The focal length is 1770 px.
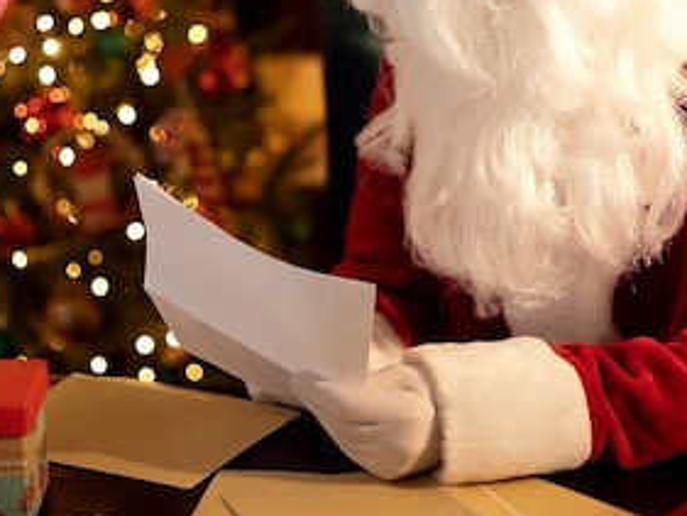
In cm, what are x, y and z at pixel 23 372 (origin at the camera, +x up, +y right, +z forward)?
(-10, -27, 149)

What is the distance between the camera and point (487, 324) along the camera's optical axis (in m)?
1.93

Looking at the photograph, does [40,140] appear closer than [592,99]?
No

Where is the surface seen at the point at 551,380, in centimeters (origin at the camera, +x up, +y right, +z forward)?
(-11, 18, 154)

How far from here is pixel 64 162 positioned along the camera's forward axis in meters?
3.17

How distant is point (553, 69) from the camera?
5.81ft

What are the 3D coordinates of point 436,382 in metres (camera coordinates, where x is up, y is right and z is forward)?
(-0.11, 0.08, 1.53)

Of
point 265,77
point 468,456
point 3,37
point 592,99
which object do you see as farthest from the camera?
point 265,77

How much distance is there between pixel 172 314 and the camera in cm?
168

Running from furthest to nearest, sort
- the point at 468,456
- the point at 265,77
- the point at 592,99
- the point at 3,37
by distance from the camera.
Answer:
the point at 265,77
the point at 3,37
the point at 592,99
the point at 468,456

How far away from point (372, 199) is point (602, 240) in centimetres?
31

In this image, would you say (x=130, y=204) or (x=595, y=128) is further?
(x=130, y=204)

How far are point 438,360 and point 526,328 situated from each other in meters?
0.32

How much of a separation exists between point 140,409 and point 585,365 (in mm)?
421

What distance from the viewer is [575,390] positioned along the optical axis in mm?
1538

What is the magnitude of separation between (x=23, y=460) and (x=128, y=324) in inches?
70.6

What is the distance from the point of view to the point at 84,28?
3226 millimetres

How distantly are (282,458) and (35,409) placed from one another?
236mm

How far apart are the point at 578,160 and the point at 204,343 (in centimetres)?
42

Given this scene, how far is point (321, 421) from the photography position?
1559mm

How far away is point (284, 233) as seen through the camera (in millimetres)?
3932

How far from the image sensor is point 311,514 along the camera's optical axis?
4.82ft
